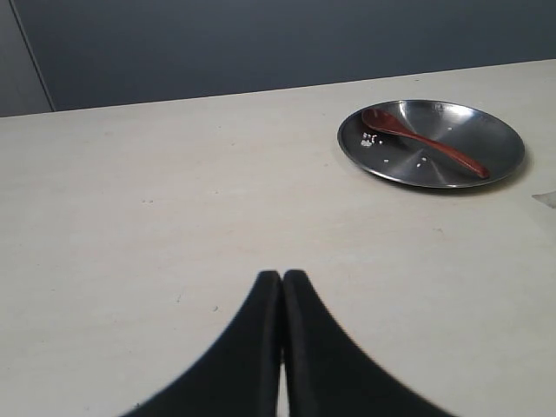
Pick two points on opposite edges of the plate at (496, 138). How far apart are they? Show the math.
Real size ≈ 19.6 cm
Edges: (339, 145), (524, 145)
Apparent size = 524 − 339 = 185 px
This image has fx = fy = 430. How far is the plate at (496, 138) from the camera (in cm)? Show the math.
Distance from the camera = focal length × real size / apparent size = 430 × 19.6 / 185 = 45.6 cm
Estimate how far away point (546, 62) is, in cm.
69.3
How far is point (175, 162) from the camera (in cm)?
49.8
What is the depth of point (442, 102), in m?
0.545
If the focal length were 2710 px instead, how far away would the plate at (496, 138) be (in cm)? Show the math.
Distance from the camera = focal length × real size / apparent size = 2710 × 19.6 / 185 = 287.1 cm
